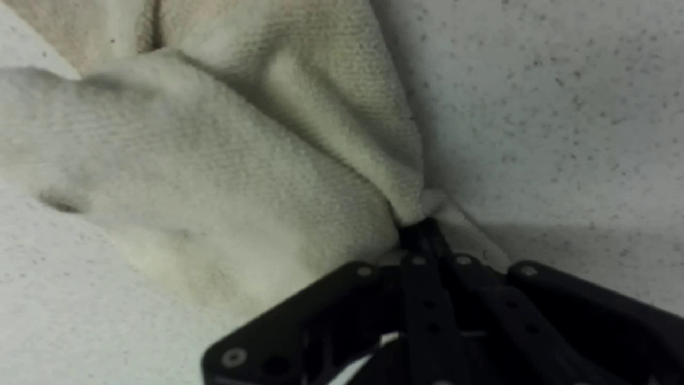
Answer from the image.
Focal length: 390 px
In the actual world, pixel [242, 339] is how far from pixel [434, 159]? Tell me briefly.
=> roughly 102 mm
Depth of pixel [370, 90] from the viewer? Tell me briefly.
=> Estimated at 139 mm.
I'd like the distance from the camera to pixel [393, 129]. Tell me briefly.
=> Roughly 145 mm from the viewpoint.
Estimate the extra distance from the camera to pixel [176, 70] compared with pixel [242, 339]. Answer in a sentence.
=> I'd say 41 mm.
Looking at this photo, what's the depth of pixel [434, 159]? Answer in a sentence.
=> Its depth is about 158 mm.
Pixel [441, 83] is how far from the camera? Tell me briefly.
=> Depth: 144 mm.
